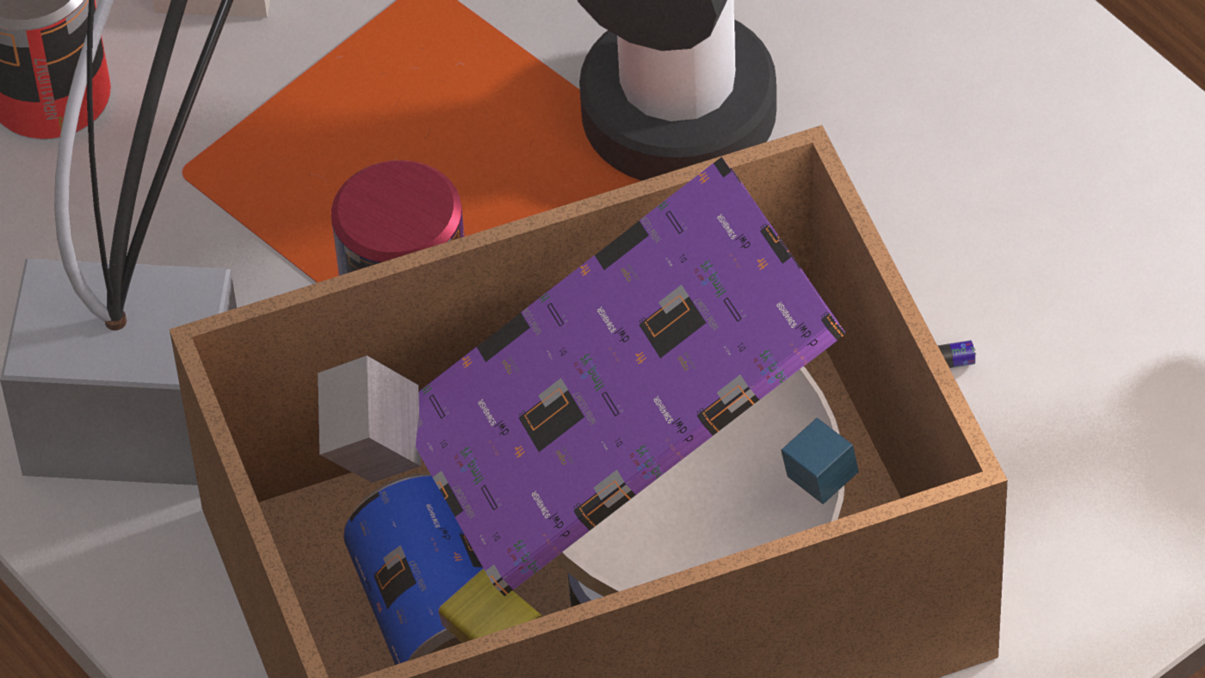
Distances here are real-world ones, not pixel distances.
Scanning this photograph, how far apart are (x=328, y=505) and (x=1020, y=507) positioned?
1.286 feet

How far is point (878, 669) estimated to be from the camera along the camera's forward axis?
260.8cm

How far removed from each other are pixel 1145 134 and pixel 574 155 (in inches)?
13.45

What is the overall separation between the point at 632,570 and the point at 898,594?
15.8 cm

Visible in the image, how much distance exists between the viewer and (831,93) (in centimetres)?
289.3

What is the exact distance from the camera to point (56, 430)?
270.3 cm

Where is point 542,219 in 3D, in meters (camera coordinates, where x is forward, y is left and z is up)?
(2.624, 0.033, 0.065)

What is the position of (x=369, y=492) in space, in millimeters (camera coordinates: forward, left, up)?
(2723, 132, -87)

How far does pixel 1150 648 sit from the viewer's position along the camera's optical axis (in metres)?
2.645

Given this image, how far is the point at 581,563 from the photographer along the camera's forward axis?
2.541 m

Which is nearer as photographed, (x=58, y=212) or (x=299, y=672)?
(x=299, y=672)

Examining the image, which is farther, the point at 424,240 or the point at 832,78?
the point at 832,78

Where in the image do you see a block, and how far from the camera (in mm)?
(368, 419), 2547 mm

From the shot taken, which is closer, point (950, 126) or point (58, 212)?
point (58, 212)

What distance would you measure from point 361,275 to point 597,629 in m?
0.259

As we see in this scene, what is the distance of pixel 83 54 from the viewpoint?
2.649m

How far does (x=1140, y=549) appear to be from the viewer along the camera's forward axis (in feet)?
8.810

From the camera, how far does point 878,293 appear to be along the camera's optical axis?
8.569 feet
